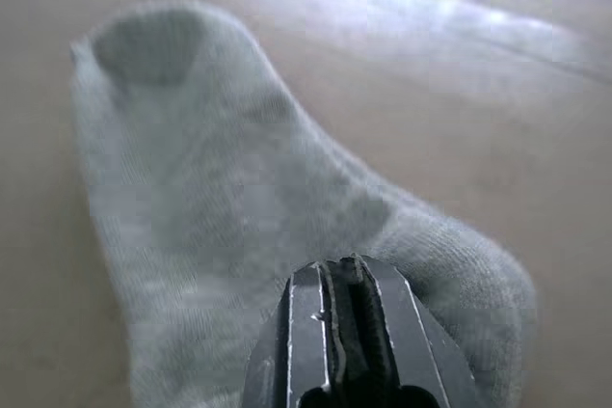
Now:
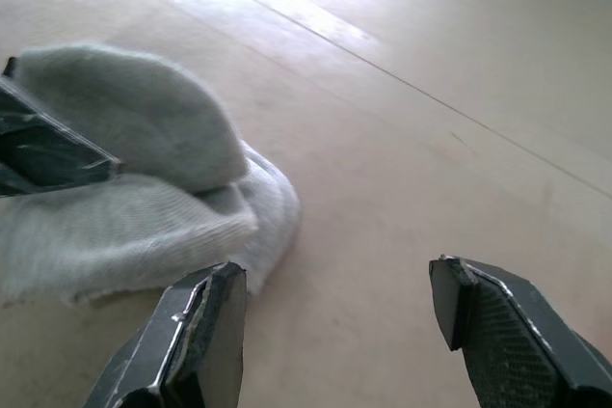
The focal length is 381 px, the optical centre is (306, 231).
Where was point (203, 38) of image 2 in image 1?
[381, 88]
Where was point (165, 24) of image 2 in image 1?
[327, 75]
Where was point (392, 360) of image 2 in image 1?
out of view
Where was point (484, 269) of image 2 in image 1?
on the gripper
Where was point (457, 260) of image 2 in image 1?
on the gripper
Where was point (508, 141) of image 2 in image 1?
out of view
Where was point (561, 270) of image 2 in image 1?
out of view
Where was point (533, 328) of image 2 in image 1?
on the gripper
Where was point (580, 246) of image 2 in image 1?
out of view
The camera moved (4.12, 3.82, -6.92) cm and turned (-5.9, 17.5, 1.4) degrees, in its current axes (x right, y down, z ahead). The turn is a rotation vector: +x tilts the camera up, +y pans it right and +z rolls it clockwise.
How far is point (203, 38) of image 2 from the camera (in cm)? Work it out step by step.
Same point in image 1: (381, 88)
Lens distortion: small
Without the rotation = (381, 88) rotated by (5.9, -17.5, -1.4) degrees = (260, 43)
Shift in x = 260 - 203 = 57 px
Pixels from centre = 260 - 306 = -46 px
Depth = (focal length * move right - pixels from centre * move ahead) / shift = (381 * 4.12 - (-46) * (-6.92)) / 57 = (1569.72 - 318.32) / 57 = 1251.4 / 57 = 22.0 cm
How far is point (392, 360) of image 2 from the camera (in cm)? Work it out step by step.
Same point in image 1: out of view, so can't triangulate
Depth by eye: about 13.5 cm
